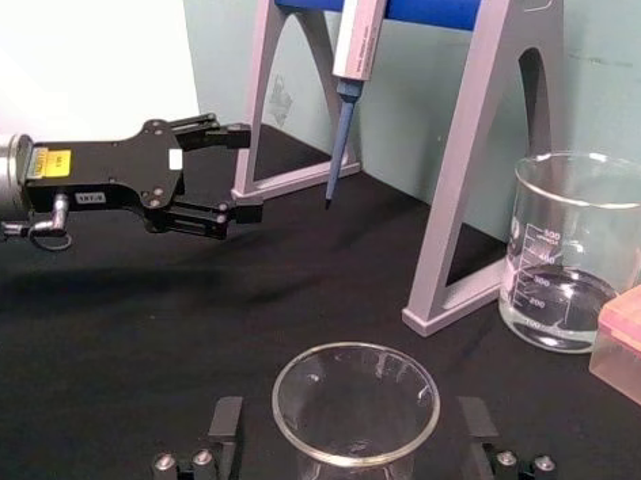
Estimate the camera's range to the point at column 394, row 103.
58.7 cm from the camera.
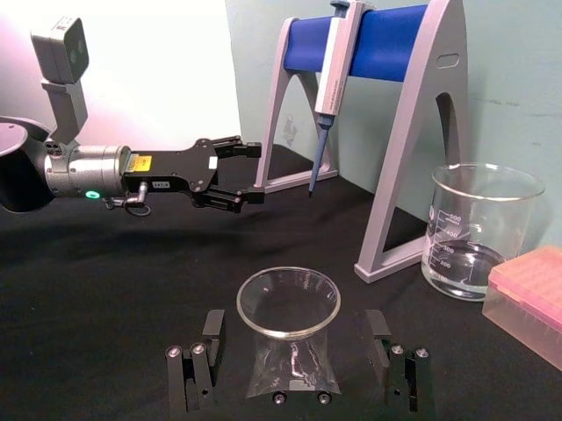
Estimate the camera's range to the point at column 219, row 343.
14.5 cm from the camera.
